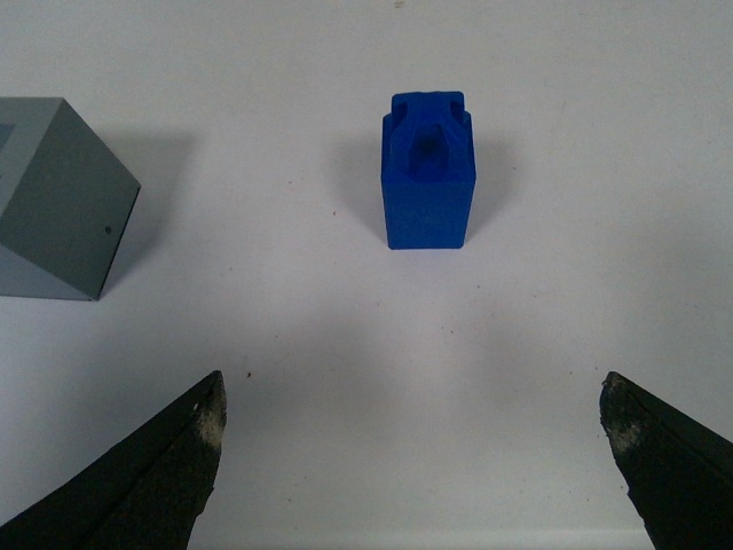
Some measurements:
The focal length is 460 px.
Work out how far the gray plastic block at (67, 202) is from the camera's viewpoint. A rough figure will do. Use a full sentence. Judging by eye, the gray plastic block at (67, 202) is 251 mm from the camera.
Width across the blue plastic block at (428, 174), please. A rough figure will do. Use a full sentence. For the blue plastic block at (428, 174), the width is 43 mm.
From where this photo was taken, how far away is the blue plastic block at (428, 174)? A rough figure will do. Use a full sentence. From the viewpoint of this photo, the blue plastic block at (428, 174) is 215 mm away.
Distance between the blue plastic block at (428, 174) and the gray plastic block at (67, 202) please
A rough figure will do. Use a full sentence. The actual distance between the blue plastic block at (428, 174) and the gray plastic block at (67, 202) is close to 199 mm.
